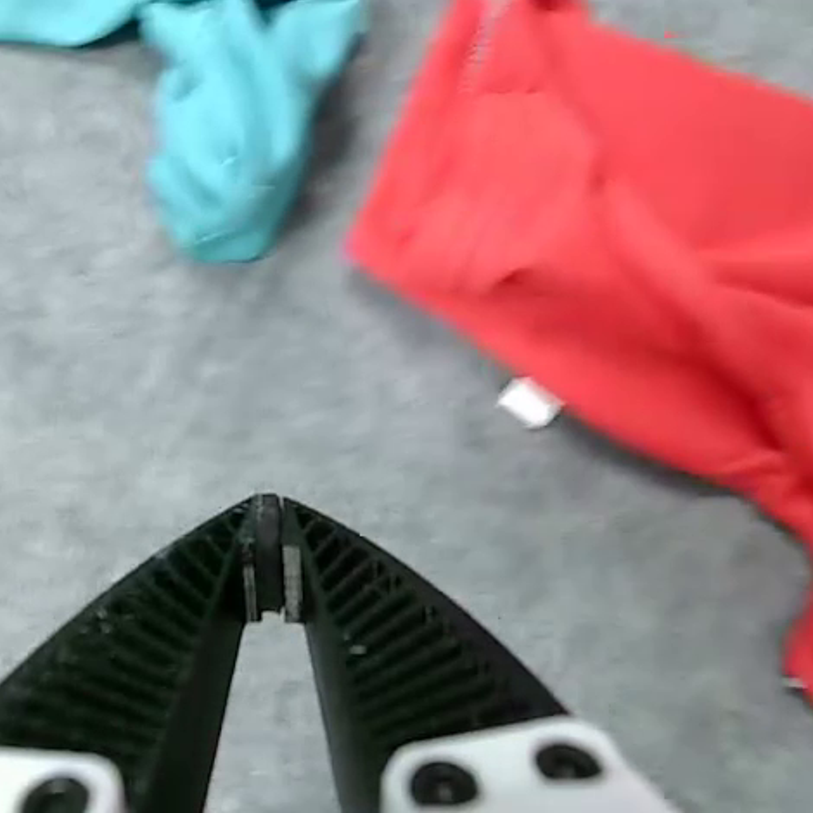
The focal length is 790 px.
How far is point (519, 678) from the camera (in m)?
0.089
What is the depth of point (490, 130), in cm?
23.7
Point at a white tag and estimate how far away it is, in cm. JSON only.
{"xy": [526, 403], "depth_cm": 24.6}
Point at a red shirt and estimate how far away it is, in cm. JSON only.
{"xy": [644, 243], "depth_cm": 22.4}
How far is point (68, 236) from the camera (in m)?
0.244
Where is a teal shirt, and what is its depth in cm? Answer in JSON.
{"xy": [237, 123], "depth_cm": 20.1}
